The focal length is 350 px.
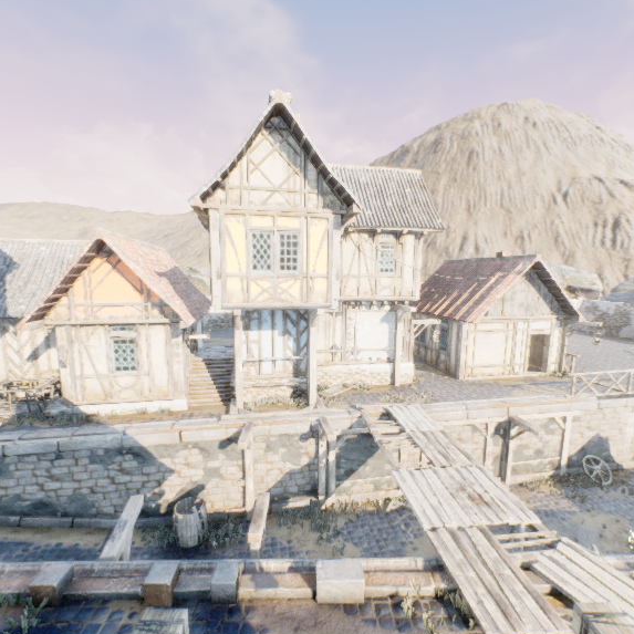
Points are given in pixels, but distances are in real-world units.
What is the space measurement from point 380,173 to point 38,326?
14.8 m

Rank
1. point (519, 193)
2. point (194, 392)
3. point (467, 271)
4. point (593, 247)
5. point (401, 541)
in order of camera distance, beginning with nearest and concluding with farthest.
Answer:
point (401, 541)
point (194, 392)
point (467, 271)
point (593, 247)
point (519, 193)

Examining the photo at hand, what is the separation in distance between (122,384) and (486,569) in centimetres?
1221

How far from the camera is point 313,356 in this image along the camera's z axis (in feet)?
43.1

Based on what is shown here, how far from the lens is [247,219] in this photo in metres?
11.0

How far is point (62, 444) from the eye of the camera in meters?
10.7

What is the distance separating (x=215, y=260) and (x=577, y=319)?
17.1 m

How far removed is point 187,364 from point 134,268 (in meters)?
4.28

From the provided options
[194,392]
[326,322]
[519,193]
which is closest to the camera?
[194,392]

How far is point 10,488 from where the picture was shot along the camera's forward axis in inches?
418

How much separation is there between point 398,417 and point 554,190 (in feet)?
240

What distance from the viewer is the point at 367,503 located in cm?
1284

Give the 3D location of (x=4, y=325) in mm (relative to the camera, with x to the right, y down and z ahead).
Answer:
(-12185, 363, 13844)

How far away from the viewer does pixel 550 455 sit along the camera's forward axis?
14.5 metres

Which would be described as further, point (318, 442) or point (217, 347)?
point (217, 347)

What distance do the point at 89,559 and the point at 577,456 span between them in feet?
59.9

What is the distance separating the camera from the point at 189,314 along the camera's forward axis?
12.7 meters

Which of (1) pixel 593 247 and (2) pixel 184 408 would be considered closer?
(2) pixel 184 408

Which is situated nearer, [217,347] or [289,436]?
[289,436]

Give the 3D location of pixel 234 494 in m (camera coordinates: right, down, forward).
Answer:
(-2.86, 6.12, 12.02)

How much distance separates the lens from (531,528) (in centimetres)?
697

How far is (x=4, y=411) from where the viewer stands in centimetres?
1263

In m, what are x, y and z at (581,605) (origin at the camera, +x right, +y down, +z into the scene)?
(1.67, 1.83, 2.18)
